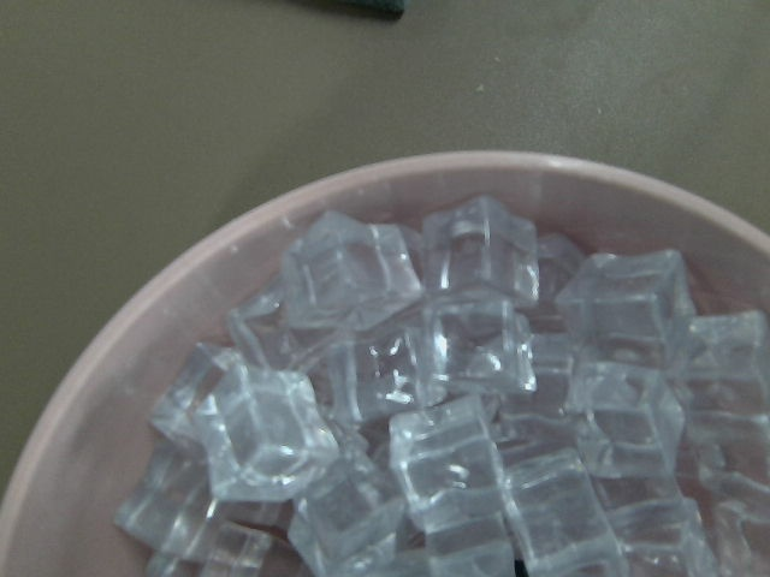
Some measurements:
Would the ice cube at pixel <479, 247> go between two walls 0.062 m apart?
yes
